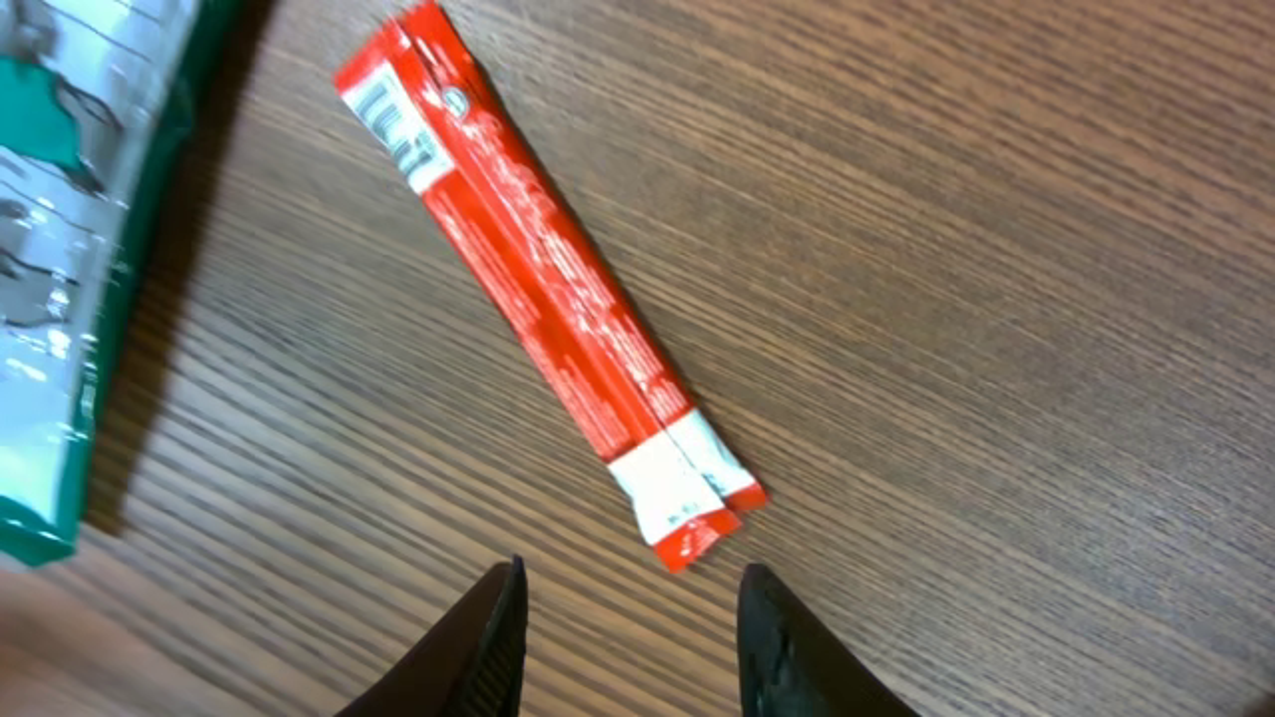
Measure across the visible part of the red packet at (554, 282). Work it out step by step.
Actual span: about 2.8 cm
Edge pixels: (504, 316), (597, 254)
Span in the image = sqrt((597 - 504)^2 + (316 - 254)^2) = 112 px
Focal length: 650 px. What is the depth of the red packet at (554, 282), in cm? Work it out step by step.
Depth = focal length * actual span / span in the image = 650 * 2.8 / 112 = 16.2 cm
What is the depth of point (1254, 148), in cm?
13.9
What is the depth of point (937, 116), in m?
0.148
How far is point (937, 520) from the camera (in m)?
0.164
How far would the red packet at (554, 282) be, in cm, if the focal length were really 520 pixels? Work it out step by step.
Depth = focal length * actual span / span in the image = 520 * 2.8 / 112 = 13.0 cm
